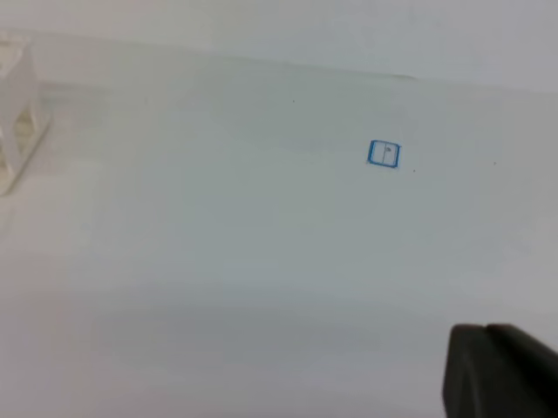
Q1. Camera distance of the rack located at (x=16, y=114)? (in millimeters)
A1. approximately 352 mm

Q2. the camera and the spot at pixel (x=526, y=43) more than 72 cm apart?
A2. no

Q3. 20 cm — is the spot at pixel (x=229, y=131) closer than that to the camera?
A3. no

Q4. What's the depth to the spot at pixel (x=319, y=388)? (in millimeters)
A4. approximately 274 mm

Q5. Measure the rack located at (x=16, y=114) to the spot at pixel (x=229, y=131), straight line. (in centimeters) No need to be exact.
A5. approximately 16 cm

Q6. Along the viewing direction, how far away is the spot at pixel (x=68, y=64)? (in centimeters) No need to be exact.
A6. approximately 48 cm

